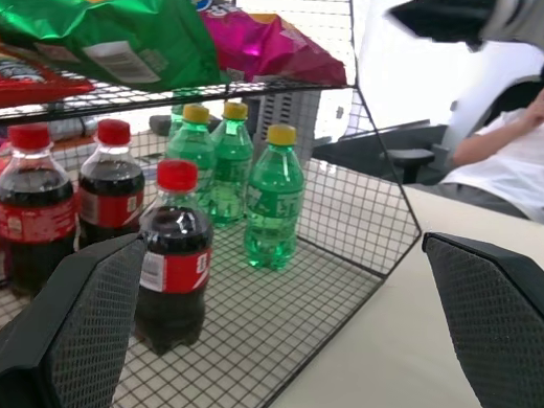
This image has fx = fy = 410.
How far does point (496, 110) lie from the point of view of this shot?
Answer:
About 1366 millimetres.
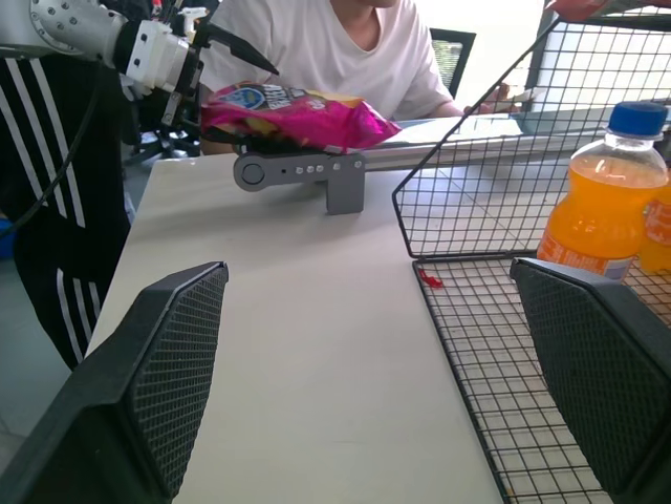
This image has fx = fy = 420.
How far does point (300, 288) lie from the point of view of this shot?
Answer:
About 375 millimetres.
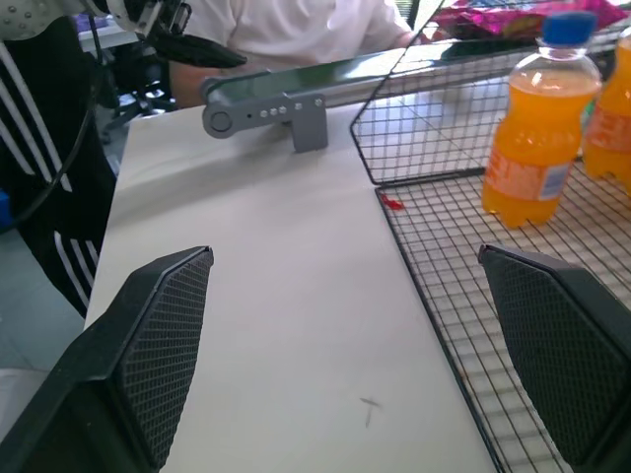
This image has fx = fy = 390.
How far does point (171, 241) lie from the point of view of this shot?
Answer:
About 377 millimetres.
